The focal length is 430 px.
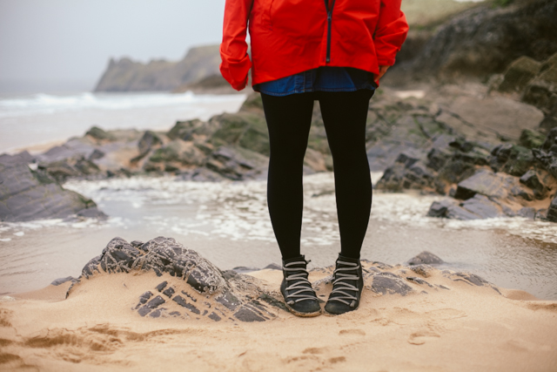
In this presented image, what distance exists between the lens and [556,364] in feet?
3.82

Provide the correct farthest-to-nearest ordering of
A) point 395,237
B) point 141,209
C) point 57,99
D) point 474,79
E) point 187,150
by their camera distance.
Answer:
1. point 57,99
2. point 474,79
3. point 187,150
4. point 141,209
5. point 395,237

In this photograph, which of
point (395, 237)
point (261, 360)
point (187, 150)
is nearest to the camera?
point (261, 360)

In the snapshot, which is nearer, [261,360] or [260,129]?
[261,360]

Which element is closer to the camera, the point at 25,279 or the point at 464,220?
the point at 25,279

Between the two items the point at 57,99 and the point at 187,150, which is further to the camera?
the point at 57,99

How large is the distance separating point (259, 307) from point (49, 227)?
240 centimetres

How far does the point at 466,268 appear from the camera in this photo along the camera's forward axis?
2.41 meters

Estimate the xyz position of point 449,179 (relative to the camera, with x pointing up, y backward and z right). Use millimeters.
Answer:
(64, -4531, 1789)

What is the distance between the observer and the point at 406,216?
3.67 m

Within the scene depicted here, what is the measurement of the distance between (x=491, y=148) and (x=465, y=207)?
1595mm

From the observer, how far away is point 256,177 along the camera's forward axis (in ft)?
19.5

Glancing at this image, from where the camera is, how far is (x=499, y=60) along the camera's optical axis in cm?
2002

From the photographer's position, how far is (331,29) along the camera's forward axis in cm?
161

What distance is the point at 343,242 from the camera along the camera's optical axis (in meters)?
1.79

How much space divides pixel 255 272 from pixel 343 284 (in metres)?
0.67

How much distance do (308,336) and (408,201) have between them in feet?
9.97

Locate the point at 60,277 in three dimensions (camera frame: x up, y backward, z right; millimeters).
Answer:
(-493, -2338, -1177)

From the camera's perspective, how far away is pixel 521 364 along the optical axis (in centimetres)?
117

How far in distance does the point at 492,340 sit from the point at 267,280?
1031 millimetres

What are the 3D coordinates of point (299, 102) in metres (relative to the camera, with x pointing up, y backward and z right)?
(0.32, -1.67, 0.08)

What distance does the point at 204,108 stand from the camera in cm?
2031

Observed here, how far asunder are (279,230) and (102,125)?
13.6m
